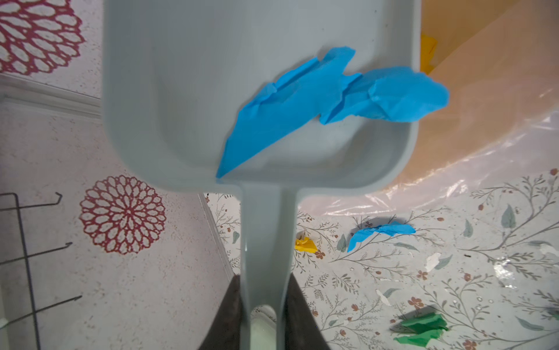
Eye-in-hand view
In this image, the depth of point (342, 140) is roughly ten centimetres.
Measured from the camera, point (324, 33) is nine centimetres away.
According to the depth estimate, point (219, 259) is fifty-four centimetres from the camera.
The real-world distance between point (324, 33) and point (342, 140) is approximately five centimetres.
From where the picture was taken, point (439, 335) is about thirty centimetres away.
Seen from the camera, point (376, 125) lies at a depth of nine centimetres.
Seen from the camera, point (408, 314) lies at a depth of thirty-three centimetres.
